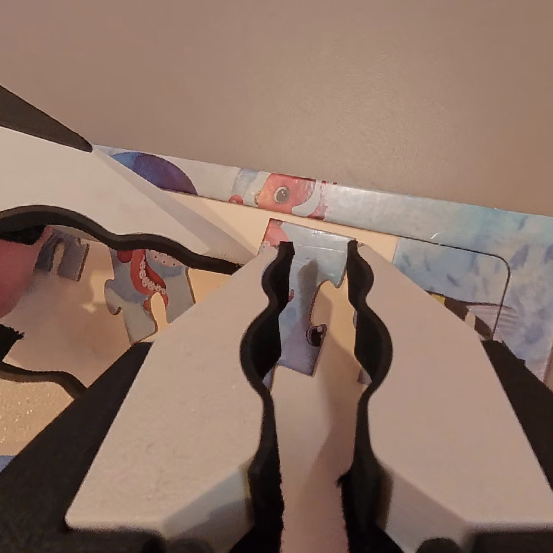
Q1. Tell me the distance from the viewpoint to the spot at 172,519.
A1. The camera is 0.063 metres from the spot at 172,519.

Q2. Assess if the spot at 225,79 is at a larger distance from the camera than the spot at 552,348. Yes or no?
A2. Yes

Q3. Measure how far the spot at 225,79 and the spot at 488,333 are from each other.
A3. 0.140 metres or so.

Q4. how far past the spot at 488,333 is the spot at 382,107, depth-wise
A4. By about 0.030 metres.

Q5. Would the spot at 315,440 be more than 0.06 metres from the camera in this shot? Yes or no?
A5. Yes

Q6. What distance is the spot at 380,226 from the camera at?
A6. 0.152 metres.

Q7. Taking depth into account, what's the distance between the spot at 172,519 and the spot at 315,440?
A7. The distance is about 0.092 metres.

